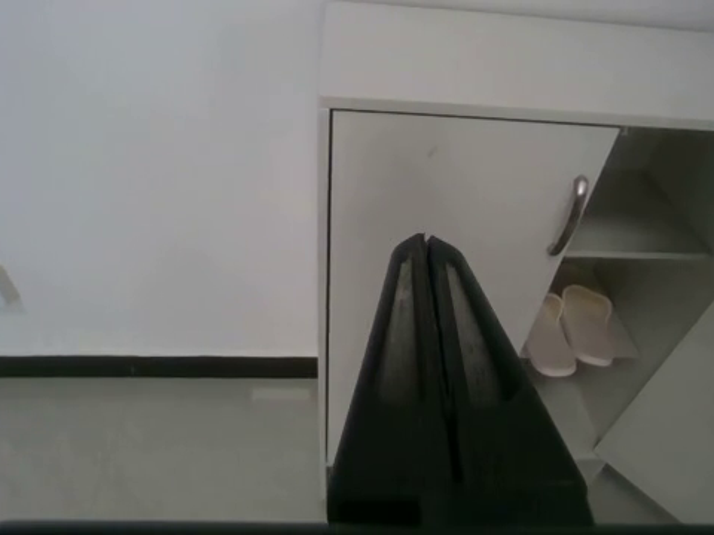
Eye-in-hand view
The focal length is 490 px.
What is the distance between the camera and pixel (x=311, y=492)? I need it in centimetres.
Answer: 82.4 cm
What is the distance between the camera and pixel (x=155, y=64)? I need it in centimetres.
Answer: 58.0 cm
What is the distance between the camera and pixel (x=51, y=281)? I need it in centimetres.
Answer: 79.8 cm
